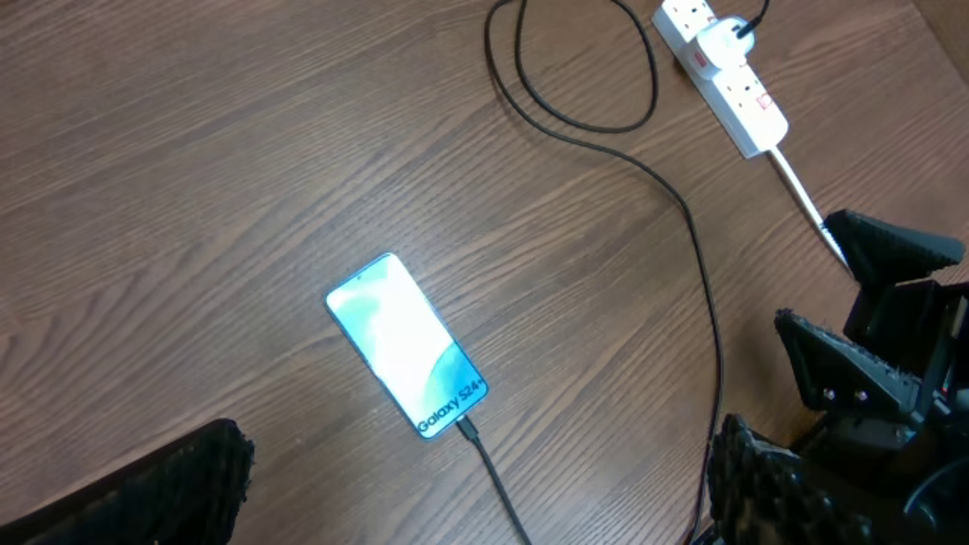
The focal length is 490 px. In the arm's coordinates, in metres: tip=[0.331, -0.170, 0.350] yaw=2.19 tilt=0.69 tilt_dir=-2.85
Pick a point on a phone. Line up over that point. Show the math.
Phone: pixel (379, 305)
Spot straight below the gripper: (382, 385)
Offset right in the picture ~ -0.006 m
Offset up in the picture ~ 0.071 m
Picture right, in the arm's axes = (cos(yaw), sin(yaw)) = (cos(2.19), sin(2.19)) = (-0.580, 0.814)
Picture up, in the arm's axes = (-sin(yaw), cos(yaw)) = (-0.814, -0.580)
Move = offset right * picture right + offset up * picture up = -0.006 * (-0.580, 0.814) + 0.071 * (-0.814, -0.580) = (-0.054, -0.046) m
New position = tip + move = (0.331, -0.170) + (-0.054, -0.046) = (0.277, -0.216) m
Length of the move = sqrt((-0.054)**2 + (-0.046)**2) = 0.071 m
Lined up before moving (within 0.02 m)? 0.071 >= 0.02, so no
